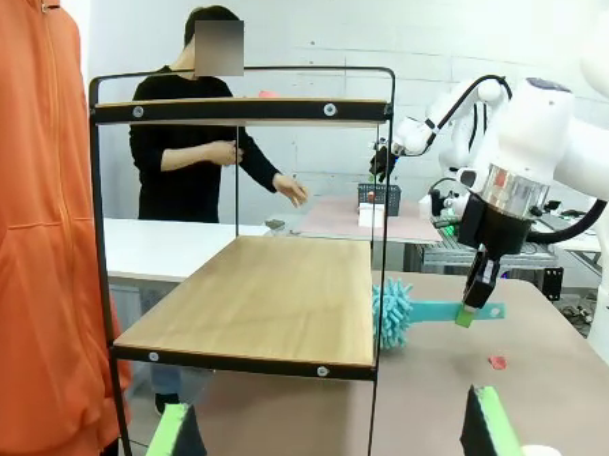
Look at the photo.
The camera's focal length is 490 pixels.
[INFO] estimated 3D distance, the point at (52, 294) to the point at (284, 287) (inches): 11
[INFO] the point at (369, 44) vs the point at (341, 121) depth delta (inches): 125
[INFO] the point at (284, 287) distance from viewpoint (inches): 20
[INFO] distance camera to the point at (52, 294) (inches): 20
